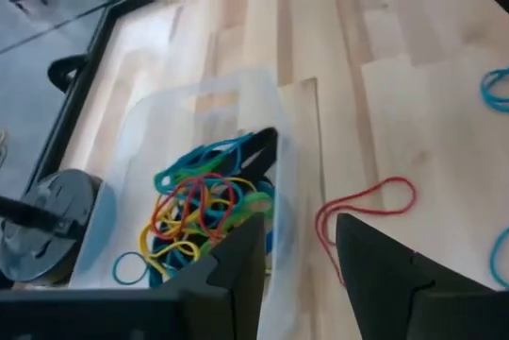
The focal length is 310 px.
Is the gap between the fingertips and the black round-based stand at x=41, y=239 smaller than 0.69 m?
yes
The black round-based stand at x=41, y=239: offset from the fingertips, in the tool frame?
left by 0.247 m, down by 0.113 m, forward by 0.169 m
